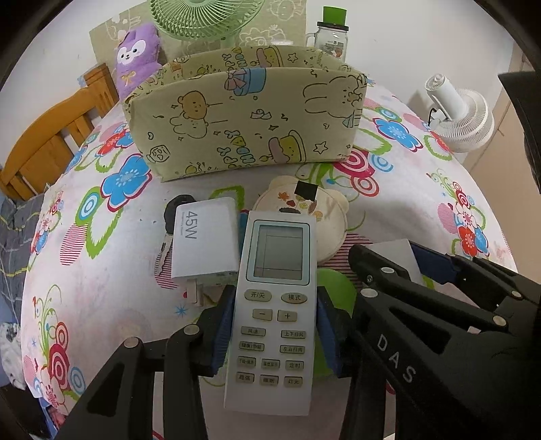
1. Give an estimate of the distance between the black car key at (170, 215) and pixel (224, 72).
about 12.3cm
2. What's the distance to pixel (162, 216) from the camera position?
about 16.8cm
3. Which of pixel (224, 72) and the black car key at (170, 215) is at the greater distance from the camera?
the black car key at (170, 215)
